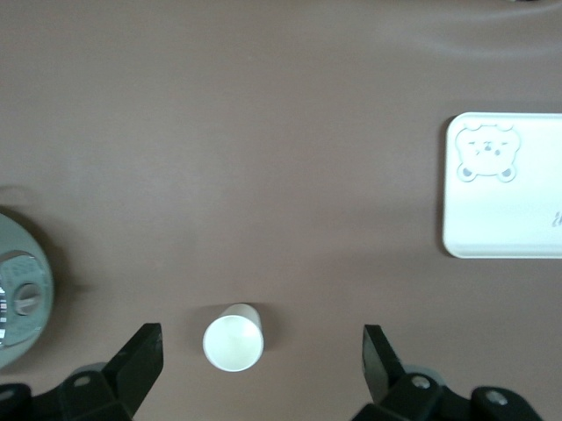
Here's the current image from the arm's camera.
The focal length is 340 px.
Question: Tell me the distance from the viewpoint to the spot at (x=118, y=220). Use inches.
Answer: 20.4 in

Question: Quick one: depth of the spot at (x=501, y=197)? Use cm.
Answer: 52.5 cm

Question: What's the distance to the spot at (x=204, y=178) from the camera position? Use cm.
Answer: 51.7 cm

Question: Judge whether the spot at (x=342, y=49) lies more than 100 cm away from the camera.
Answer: no

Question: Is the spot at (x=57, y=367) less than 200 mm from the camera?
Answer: no

